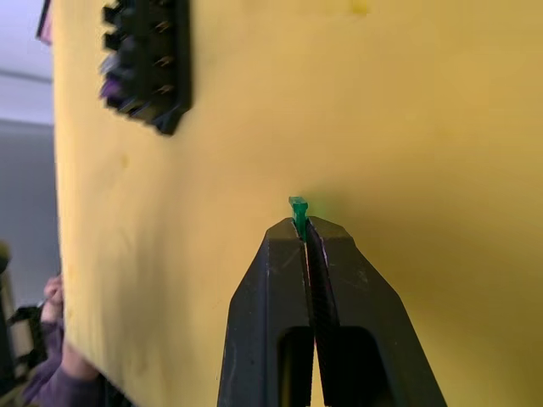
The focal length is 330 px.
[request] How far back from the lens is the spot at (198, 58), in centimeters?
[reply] 16.3 centimeters
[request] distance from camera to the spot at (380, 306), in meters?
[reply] 0.064 meters
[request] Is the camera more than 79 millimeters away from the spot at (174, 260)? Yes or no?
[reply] Yes
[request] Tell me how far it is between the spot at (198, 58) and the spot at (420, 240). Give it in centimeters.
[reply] 13.6 centimeters
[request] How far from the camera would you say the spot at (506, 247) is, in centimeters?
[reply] 7.0 centimeters
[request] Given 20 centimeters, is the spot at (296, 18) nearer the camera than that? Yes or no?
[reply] Yes
